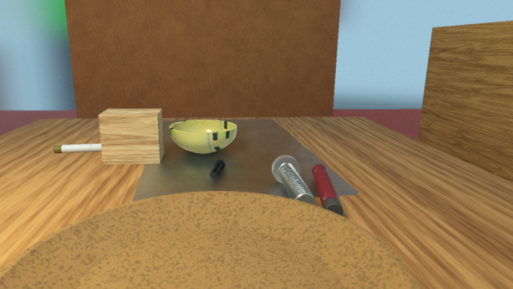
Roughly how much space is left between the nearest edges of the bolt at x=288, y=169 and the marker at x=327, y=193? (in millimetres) 9
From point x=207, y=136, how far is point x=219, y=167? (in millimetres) 67
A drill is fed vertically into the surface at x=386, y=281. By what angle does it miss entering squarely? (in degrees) 34
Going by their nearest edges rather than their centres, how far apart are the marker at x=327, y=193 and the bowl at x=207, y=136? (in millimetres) 129
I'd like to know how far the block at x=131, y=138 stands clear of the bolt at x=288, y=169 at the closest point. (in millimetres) 154
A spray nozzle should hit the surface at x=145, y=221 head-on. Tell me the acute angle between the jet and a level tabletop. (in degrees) 59
